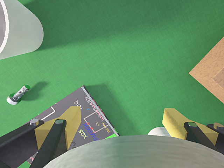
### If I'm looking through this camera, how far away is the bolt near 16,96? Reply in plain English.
198 millimeters, roughly.

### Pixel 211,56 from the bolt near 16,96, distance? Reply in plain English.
About 312 millimeters apart.

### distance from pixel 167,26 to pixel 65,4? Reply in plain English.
Just about 156 millimeters.

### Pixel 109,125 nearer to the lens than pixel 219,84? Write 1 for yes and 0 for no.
0

